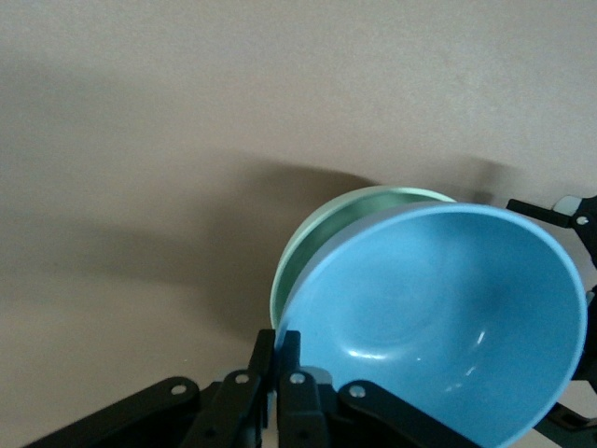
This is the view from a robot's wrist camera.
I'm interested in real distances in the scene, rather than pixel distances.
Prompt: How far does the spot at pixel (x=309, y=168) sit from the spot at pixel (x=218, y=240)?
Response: 7 centimetres

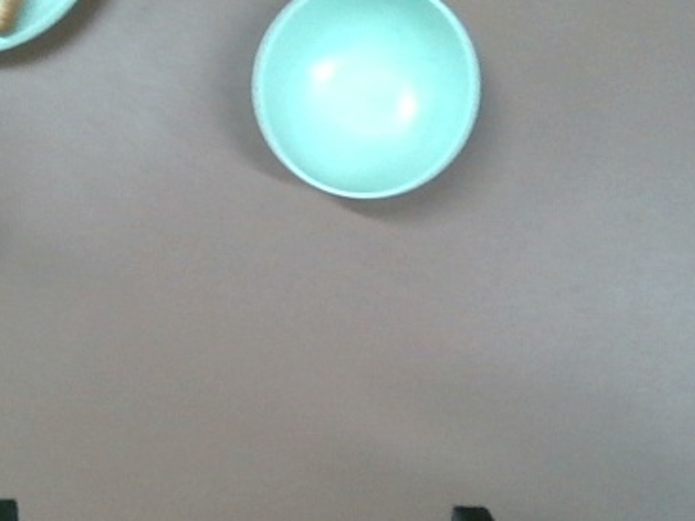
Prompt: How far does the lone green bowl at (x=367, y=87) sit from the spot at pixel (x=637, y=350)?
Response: 26 centimetres

